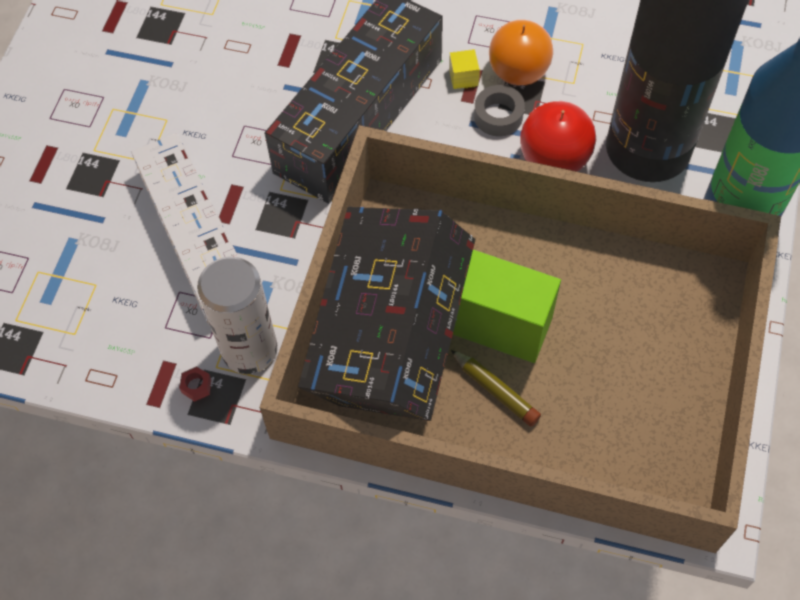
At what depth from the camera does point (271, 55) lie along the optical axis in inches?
48.14

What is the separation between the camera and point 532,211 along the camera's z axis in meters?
1.115

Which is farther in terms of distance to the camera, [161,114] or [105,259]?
[161,114]

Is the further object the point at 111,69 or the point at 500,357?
the point at 111,69

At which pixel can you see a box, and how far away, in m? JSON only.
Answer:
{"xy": [183, 206], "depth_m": 1.090}

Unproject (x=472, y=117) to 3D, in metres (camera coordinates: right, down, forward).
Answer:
(0.075, -0.190, 1.180)

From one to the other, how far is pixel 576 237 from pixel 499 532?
0.747 meters

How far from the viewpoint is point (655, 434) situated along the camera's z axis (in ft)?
3.321

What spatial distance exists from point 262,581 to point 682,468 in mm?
880

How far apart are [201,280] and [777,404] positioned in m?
1.178

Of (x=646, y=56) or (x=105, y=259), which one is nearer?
(x=646, y=56)

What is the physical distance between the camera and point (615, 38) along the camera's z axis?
1225 millimetres

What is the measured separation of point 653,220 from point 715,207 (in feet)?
0.201

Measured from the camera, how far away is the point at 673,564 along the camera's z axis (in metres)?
0.971

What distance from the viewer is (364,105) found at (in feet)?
3.611

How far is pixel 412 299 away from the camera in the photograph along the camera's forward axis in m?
0.928

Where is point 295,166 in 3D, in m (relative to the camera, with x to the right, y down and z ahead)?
(-0.102, -0.130, 1.108)

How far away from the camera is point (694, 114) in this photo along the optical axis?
1.047 metres

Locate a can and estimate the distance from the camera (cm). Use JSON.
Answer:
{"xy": [238, 314], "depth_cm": 94.0}
